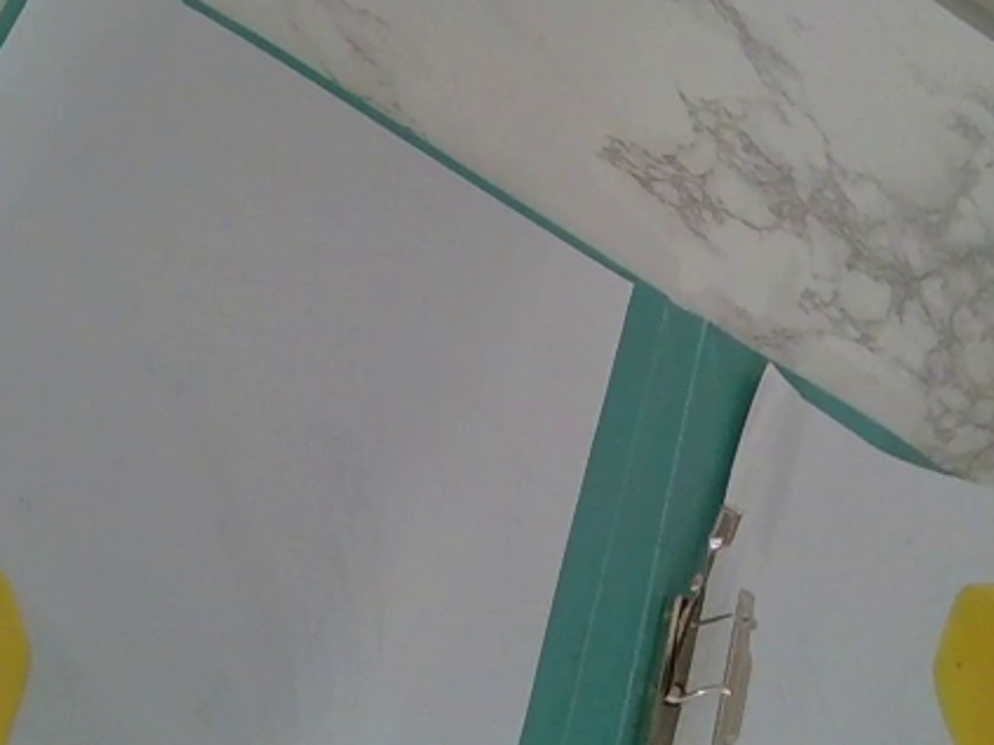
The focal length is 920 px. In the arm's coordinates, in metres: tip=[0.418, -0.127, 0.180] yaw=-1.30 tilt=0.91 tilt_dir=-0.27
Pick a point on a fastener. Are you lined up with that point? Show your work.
Fastener: at (736, 678)
Spot straight below the gripper: (119, 579)
Offset right in the picture ~ 0.208 m
Offset up in the picture ~ -0.034 m
Picture right, in the arm's axes = (cos(yaw), sin(yaw)) = (cos(-1.30), sin(-1.30)) = (0.267, -0.964)
Picture up, in the arm's axes = (-sin(yaw), cos(yaw)) = (0.964, 0.267)
Move = offset right * picture right + offset up * picture up = 0.208 * (0.267, -0.964) + (-0.034) * (0.964, 0.267) = (0.023, -0.210) m
Target = tip + move = (0.418, -0.127) + (0.023, -0.210) = (0.441, -0.337) m
Distance to move = sqrt(0.023**2 + (-0.210)**2) = 0.211 m
Lined up (within 0.02 m)? 0.211 >= 0.02, so no
